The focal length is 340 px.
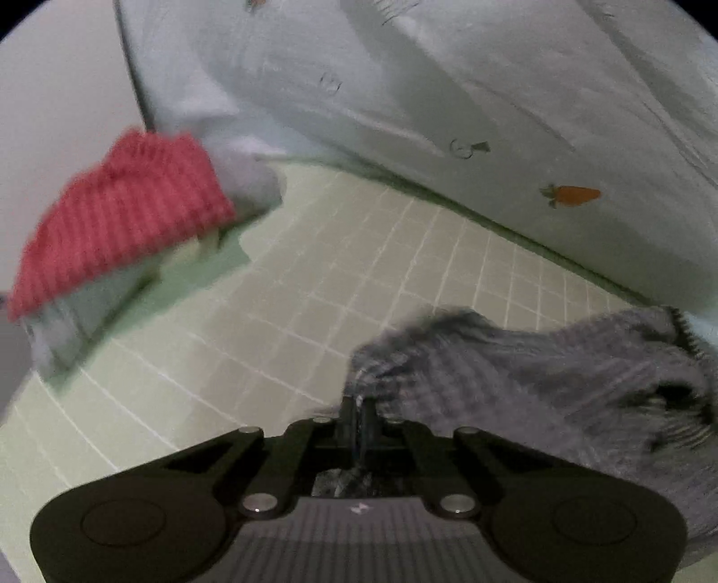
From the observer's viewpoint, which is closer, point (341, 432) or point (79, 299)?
point (341, 432)

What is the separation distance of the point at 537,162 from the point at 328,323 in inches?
12.20

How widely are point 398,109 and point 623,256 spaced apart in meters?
0.360

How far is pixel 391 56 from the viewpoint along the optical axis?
0.987 ft

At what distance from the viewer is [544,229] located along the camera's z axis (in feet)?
1.243

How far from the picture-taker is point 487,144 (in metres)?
0.341

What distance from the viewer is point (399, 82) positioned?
326 mm

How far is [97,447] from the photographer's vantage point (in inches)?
8.33

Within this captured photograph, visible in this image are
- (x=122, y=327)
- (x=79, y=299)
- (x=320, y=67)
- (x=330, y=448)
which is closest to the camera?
(x=330, y=448)

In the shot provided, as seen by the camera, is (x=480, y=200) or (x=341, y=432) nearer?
(x=341, y=432)

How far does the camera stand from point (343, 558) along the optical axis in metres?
0.046

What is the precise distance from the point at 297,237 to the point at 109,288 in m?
0.212

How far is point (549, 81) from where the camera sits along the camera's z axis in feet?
0.787

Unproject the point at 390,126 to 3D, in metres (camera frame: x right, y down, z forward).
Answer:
(0.040, -0.259, 0.380)

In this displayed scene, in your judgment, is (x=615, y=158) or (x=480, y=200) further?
(x=480, y=200)

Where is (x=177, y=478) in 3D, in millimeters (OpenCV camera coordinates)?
(-42, 35, 64)

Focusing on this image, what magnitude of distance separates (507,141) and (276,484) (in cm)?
40.9

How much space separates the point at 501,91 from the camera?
0.277 metres

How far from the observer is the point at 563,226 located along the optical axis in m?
0.364

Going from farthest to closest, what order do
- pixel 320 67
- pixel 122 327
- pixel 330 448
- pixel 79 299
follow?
pixel 320 67 > pixel 122 327 > pixel 79 299 > pixel 330 448

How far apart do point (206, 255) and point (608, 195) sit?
481mm

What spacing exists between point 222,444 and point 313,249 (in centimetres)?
29.8

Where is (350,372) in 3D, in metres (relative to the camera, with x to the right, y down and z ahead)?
(-0.007, 0.038, 0.274)
